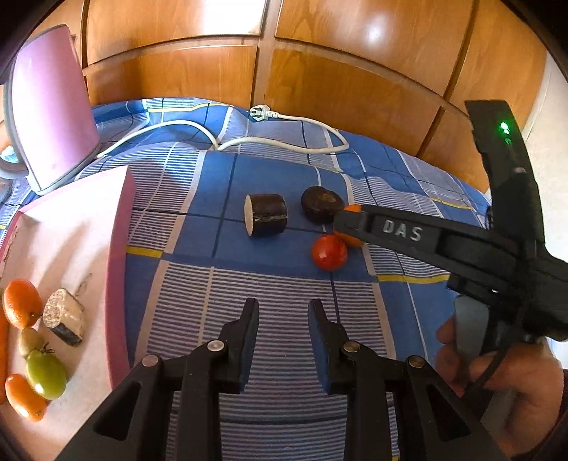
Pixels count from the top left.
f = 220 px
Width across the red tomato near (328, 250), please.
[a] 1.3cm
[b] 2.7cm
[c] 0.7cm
[b]
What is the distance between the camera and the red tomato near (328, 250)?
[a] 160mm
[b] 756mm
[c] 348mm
[a]
